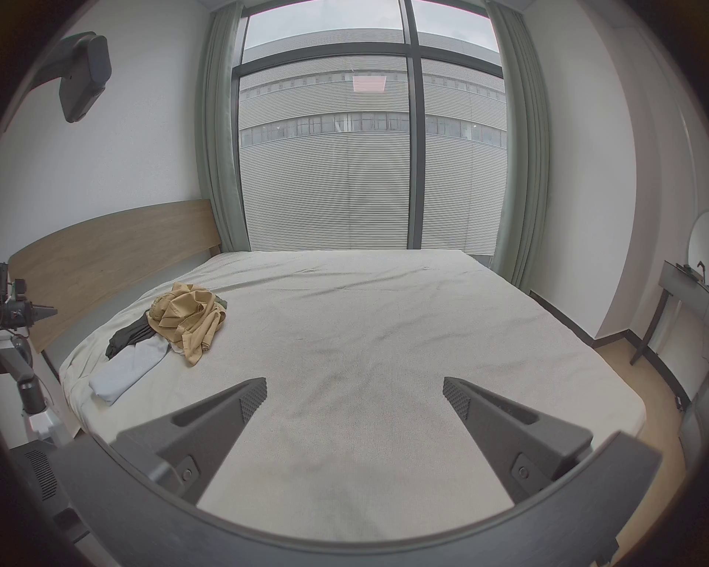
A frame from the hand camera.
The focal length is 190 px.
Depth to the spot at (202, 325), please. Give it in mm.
470 mm.
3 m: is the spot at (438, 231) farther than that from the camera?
No.
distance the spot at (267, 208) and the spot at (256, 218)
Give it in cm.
13.3 cm.
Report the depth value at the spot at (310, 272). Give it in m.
0.970 m.
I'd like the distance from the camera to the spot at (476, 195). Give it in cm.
130.5 cm.
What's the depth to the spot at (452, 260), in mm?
1147 mm.
